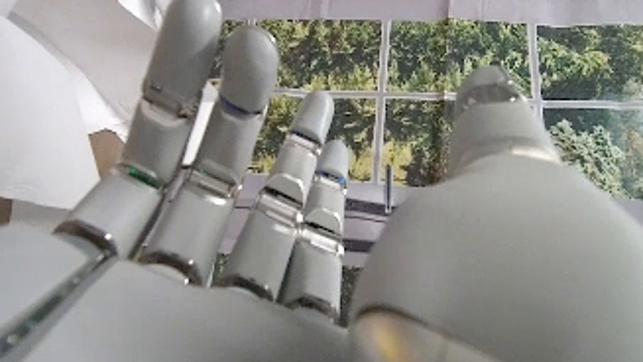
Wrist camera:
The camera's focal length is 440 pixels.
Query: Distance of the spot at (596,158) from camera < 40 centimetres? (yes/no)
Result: no
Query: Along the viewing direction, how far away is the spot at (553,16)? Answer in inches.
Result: The depth is 24.3 inches.
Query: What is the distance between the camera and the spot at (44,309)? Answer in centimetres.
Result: Depth: 6.2 centimetres.
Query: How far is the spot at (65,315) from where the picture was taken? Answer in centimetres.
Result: Roughly 6.1 centimetres.
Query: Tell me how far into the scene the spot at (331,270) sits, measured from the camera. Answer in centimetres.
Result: Roughly 12.8 centimetres.
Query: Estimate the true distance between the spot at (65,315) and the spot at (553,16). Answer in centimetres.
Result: That's roughly 69.8 centimetres.
